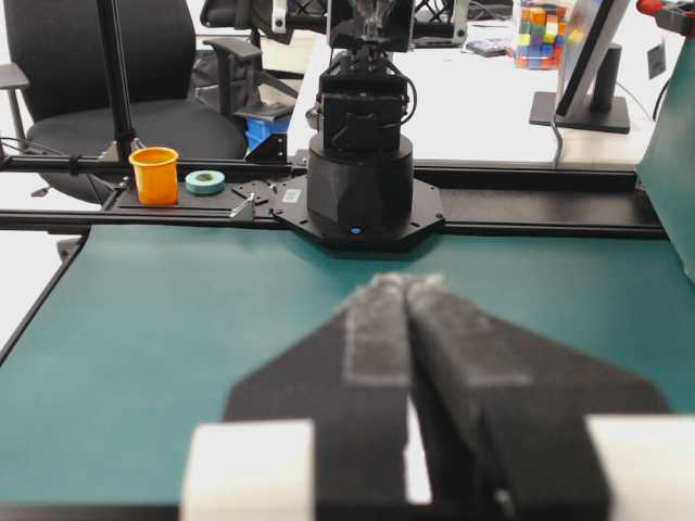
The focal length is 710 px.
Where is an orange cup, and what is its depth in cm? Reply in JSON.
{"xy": [155, 175], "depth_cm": 80.6}
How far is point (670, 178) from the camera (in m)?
0.798
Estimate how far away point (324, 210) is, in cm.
76.8
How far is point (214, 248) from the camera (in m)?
0.765
